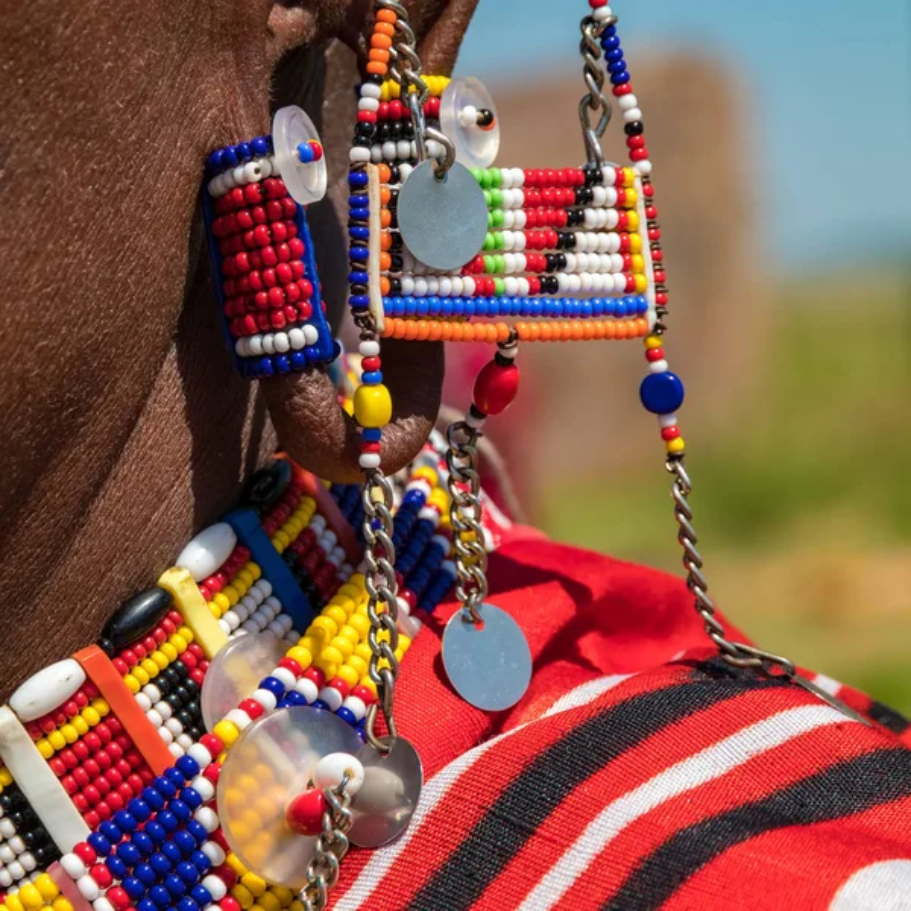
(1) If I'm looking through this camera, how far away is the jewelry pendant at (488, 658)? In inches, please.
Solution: 15 inches
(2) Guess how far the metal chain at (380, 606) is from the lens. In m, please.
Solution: 0.38 metres
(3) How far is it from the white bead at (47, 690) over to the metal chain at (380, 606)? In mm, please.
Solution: 69 millimetres
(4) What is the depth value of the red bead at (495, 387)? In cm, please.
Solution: 39 centimetres
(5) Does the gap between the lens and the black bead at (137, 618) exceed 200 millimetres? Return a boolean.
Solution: true
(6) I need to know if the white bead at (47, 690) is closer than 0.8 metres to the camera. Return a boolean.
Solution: true
